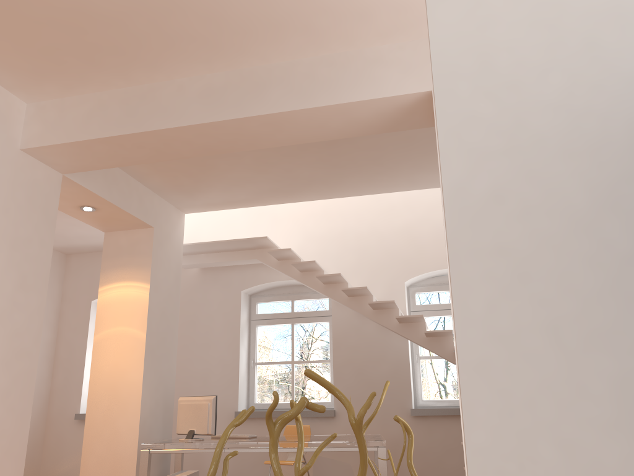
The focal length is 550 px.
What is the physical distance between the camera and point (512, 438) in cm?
69

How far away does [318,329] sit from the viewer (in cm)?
949

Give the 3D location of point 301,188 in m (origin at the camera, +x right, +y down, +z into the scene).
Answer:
(-0.18, -0.56, 6.16)

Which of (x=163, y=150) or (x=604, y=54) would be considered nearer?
(x=604, y=54)

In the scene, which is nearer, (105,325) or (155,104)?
(155,104)

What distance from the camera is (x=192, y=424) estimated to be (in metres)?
5.49

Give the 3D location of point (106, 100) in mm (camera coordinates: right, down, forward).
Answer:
(-1610, -1048, 4194)

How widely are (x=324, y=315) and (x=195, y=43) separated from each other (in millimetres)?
4771

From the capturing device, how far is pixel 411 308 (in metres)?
7.45

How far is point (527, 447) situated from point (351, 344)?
6.60 meters

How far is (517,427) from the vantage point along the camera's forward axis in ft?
2.26

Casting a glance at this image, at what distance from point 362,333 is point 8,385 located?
14.1 ft

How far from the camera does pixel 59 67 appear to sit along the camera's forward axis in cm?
392

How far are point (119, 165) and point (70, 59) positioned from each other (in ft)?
3.19

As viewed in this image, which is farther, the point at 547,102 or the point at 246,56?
the point at 246,56

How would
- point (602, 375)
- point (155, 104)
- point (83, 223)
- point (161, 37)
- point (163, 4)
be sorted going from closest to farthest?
point (602, 375) → point (163, 4) → point (161, 37) → point (155, 104) → point (83, 223)

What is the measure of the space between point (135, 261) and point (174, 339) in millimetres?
1028

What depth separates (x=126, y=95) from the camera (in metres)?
4.16

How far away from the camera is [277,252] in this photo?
6.66m

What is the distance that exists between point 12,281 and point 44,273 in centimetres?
34

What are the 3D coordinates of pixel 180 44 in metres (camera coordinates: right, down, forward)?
(-0.92, -1.30, 3.70)

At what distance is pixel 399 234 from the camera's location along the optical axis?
7440mm

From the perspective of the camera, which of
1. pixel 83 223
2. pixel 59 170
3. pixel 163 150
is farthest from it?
pixel 83 223
